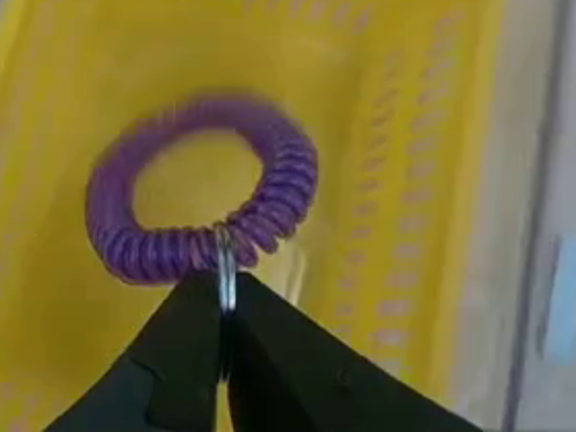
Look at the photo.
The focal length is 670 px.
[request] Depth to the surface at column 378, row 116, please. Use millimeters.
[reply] ~201 millimetres
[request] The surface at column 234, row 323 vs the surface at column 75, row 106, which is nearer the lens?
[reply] the surface at column 234, row 323
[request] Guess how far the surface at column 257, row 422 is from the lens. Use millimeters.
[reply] ~83 millimetres
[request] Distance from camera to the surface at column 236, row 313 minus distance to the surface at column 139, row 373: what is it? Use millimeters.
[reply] ~20 millimetres
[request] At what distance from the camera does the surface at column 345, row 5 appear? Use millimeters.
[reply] ~201 millimetres
